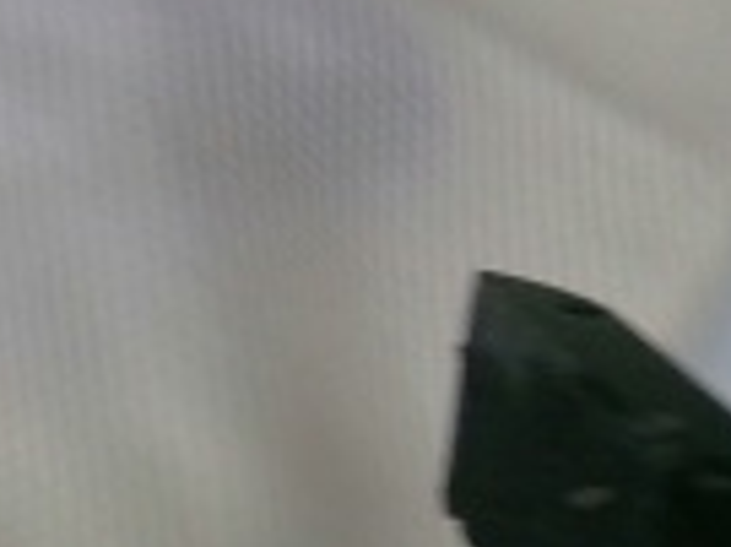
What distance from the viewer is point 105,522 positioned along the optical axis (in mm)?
198

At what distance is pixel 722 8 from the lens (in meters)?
0.333

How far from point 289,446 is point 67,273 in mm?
53

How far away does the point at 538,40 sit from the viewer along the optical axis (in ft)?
1.054

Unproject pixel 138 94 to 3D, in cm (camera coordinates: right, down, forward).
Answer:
(-4.6, -3.6, 23.4)

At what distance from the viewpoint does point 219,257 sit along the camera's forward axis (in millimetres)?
227

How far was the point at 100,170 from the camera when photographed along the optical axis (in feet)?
0.748

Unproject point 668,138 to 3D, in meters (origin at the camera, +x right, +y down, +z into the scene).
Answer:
(0.068, -0.031, 0.301)

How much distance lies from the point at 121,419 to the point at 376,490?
0.047 m

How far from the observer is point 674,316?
26.8 centimetres

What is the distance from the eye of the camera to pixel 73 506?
0.198m

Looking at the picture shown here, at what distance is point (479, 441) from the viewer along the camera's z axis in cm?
10.1

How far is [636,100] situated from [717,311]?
0.200 ft

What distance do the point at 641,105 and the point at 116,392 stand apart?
162mm

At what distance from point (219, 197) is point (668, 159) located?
0.115m

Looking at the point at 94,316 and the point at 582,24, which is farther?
the point at 582,24

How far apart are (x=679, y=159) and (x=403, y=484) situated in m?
0.120

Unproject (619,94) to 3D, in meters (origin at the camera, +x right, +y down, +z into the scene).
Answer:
(0.060, -0.044, 0.313)

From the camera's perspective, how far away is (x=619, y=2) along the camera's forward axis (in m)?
0.331
